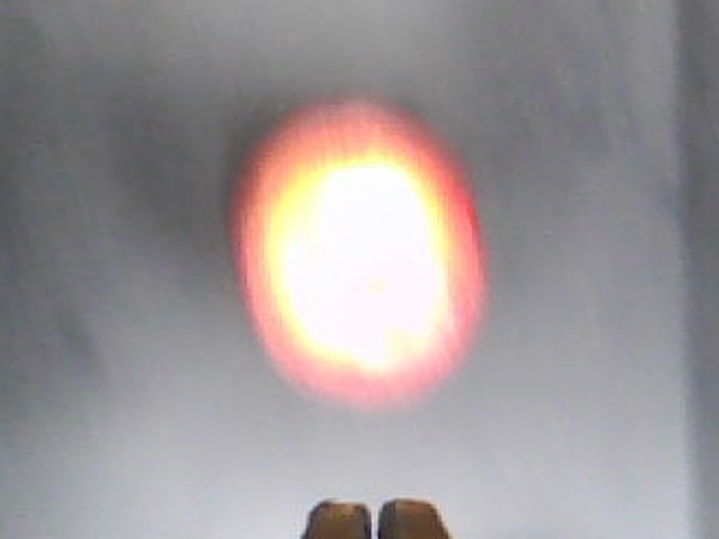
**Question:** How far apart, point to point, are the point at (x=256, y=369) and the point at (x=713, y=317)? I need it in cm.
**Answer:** Taking depth into account, the point at (x=256, y=369) and the point at (x=713, y=317) are 16.4 centimetres apart.

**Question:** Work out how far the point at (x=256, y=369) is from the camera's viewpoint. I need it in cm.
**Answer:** The point at (x=256, y=369) has a depth from the camera of 37.4 centimetres.

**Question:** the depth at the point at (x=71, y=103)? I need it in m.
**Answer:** From the lens, the point at (x=71, y=103) is about 0.382 metres away.

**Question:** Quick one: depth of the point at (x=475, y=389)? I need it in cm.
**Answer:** The depth of the point at (x=475, y=389) is 37.8 centimetres.

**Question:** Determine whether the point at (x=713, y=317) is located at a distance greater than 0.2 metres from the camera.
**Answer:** yes

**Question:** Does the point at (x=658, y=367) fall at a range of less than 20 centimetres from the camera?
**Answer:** no

